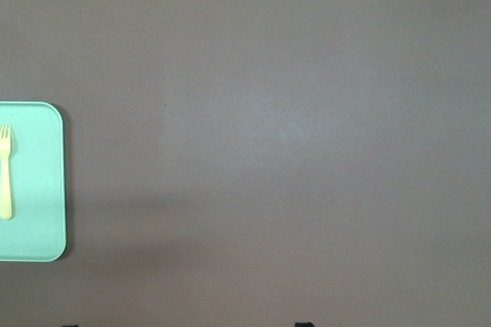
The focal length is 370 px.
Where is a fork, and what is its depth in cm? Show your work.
Location: (4, 133)
Endpoints: (2, 124), (3, 219)
Size in the image = sqrt((3 - 2)^2 + (219 - 124)^2) = 95 px
Real size ≈ 15.8 cm
Distance from the camera = focal length * real size / size in the image = 370 * 15.8 / 95 = 61.5 cm
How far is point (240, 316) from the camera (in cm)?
63.5
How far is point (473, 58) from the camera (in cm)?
58.5
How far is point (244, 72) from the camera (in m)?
0.59
